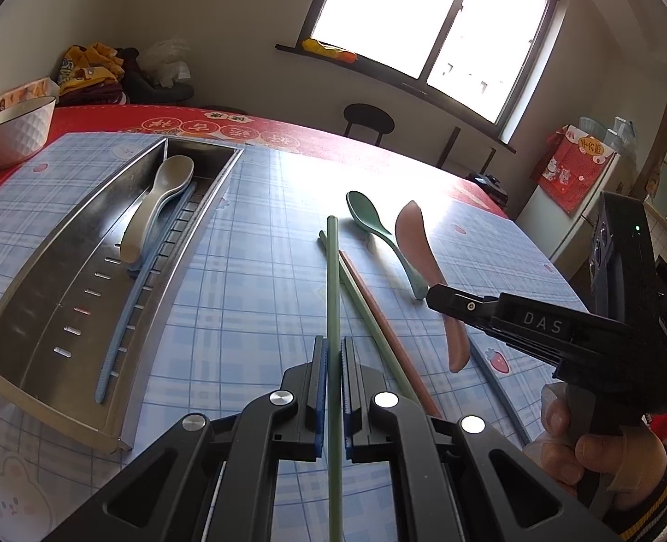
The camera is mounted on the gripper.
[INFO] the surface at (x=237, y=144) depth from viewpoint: 38.4 centimeters.
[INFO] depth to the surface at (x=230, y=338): 15.6 centimeters.
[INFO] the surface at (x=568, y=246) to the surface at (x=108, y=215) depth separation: 115.5 centimeters.
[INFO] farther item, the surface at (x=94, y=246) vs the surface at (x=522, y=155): The surface at (x=522, y=155).
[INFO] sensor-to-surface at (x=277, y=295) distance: 19.4 centimeters.
